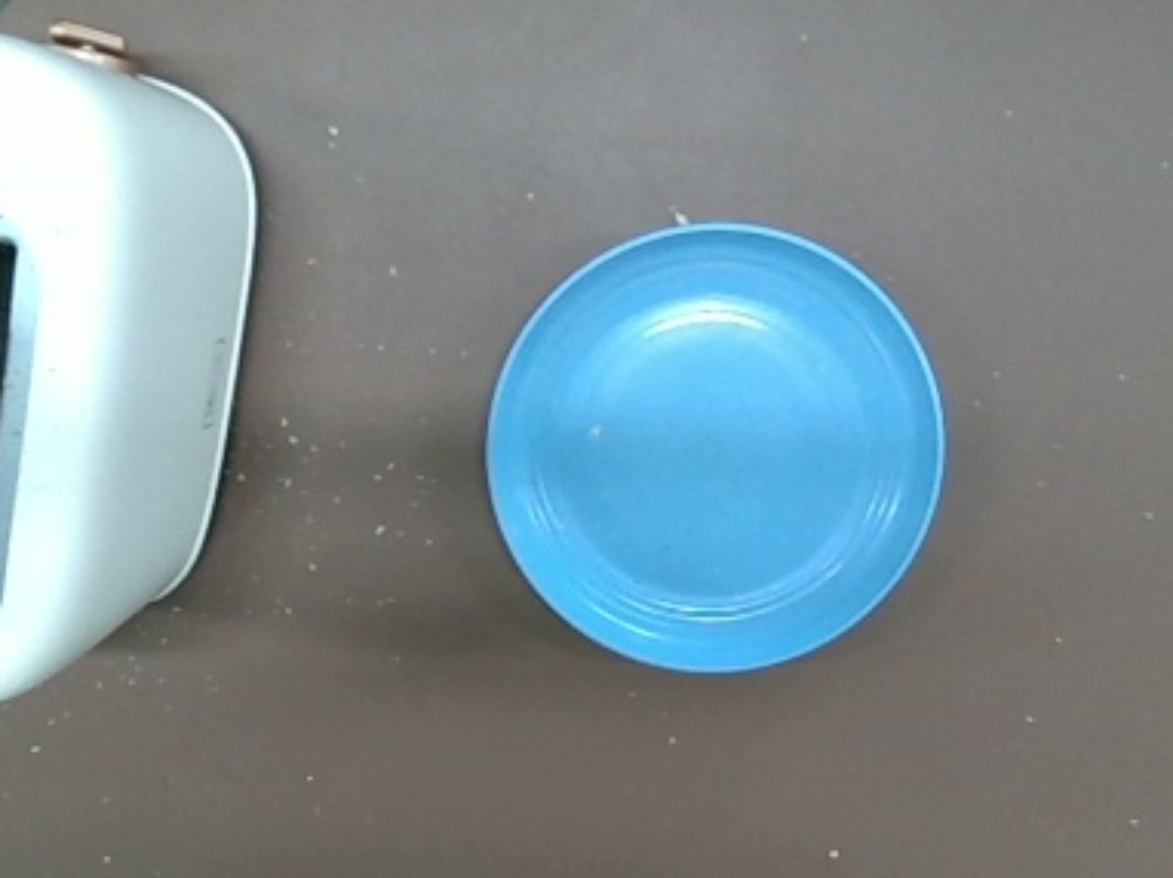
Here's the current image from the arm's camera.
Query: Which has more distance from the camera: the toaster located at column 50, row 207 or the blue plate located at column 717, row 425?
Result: the blue plate
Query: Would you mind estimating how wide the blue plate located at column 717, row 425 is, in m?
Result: 0.197 metres
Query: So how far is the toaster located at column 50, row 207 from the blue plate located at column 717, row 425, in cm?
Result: 28.6 centimetres
